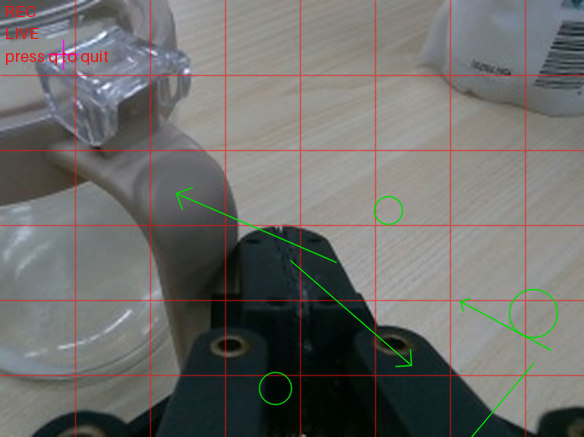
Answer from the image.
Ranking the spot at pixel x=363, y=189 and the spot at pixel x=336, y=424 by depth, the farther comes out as the spot at pixel x=363, y=189.
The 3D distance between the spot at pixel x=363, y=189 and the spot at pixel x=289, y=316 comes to 142 mm.
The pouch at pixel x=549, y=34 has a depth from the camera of 243 mm.
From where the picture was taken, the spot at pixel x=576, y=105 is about 267 mm away.
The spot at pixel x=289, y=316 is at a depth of 78 mm.
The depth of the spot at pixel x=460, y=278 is 186 mm.
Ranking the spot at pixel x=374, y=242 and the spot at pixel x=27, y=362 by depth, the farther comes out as the spot at pixel x=374, y=242.
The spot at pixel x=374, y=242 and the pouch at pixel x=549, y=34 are 140 mm apart.
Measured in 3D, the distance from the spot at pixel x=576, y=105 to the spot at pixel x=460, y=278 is 142 mm.
